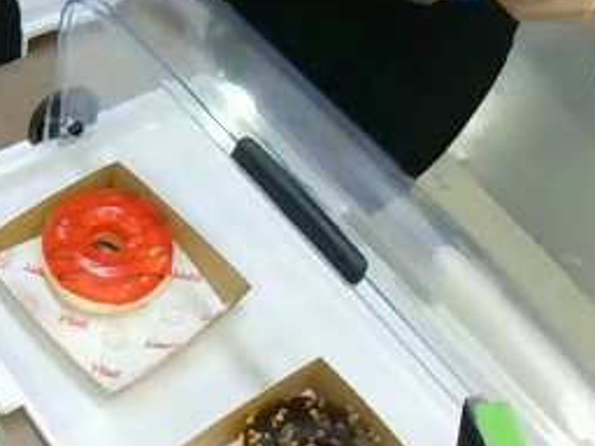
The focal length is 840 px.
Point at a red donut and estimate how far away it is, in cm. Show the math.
Position in the image: (108, 245)
Edge pixels: (42, 249), (173, 249)
Size in the image = 173 - 42 = 131 px
Physical size ~ 8.8 cm
Distance from the camera = focal length * physical size / size in the image = 840 * 8.8 / 131 = 56.4 cm
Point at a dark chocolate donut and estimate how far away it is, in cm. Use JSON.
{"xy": [294, 430], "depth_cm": 50.6}
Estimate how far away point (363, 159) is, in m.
0.465
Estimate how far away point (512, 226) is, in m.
1.945
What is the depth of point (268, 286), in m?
0.602
